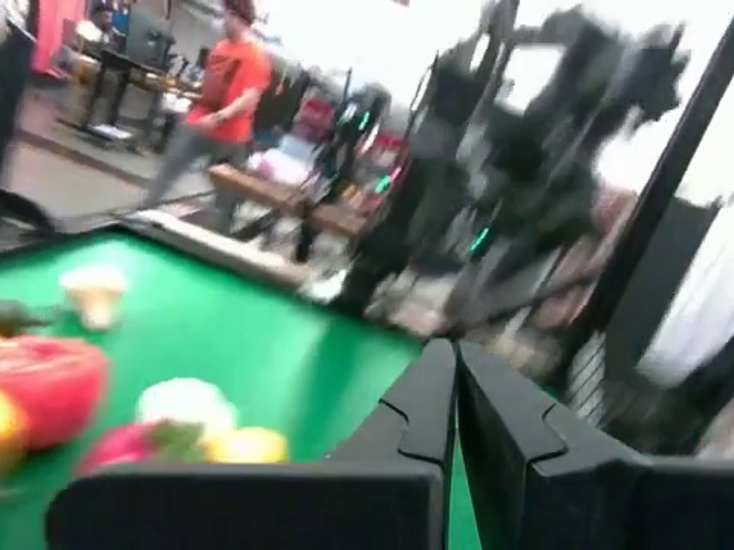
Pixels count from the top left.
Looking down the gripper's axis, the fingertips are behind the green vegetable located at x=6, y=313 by 24 centimetres.
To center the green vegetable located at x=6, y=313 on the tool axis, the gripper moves 32 centimetres to the left and 10 centimetres down.
